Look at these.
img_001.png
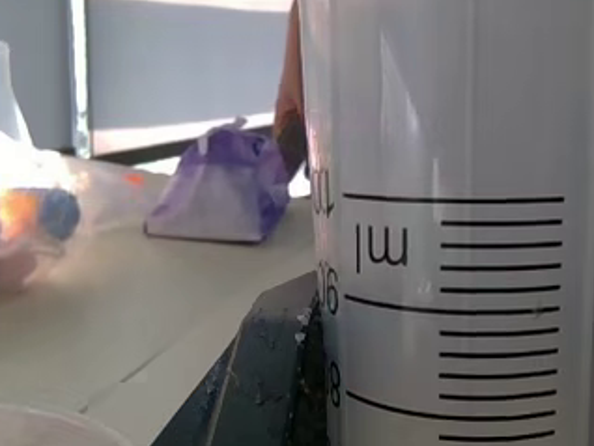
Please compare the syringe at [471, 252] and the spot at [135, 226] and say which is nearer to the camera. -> the syringe at [471, 252]
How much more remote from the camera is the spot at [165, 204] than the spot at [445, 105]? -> 54.5 cm
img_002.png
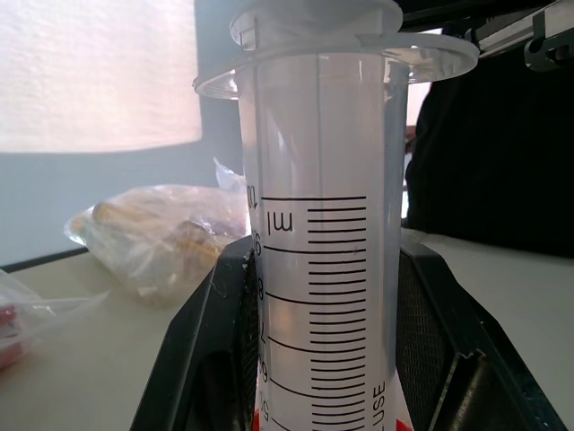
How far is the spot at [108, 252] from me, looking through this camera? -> 44.2 cm
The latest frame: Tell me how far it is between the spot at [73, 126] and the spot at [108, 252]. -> 35.9 cm
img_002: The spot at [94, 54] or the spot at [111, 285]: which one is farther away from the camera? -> the spot at [94, 54]
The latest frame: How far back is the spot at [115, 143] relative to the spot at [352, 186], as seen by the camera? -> 67.3 cm
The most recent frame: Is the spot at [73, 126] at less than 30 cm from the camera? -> no
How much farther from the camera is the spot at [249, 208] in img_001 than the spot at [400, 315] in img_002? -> 52.5 cm
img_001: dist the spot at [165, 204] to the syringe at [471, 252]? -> 55.7 cm
